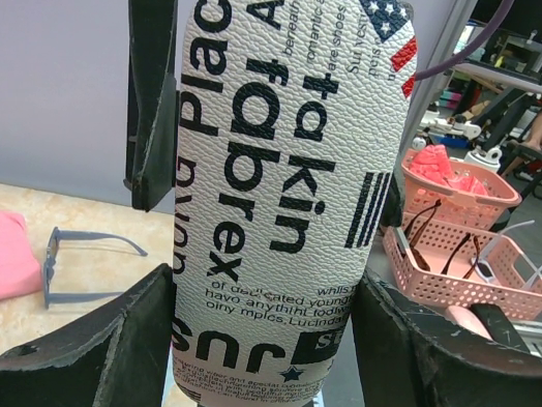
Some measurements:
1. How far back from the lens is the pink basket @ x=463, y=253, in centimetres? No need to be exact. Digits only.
91
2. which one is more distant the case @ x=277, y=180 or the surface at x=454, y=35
surface at x=454, y=35
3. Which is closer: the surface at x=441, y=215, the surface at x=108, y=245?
surface at x=108, y=245
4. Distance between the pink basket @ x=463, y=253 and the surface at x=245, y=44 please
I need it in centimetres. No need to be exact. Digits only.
94
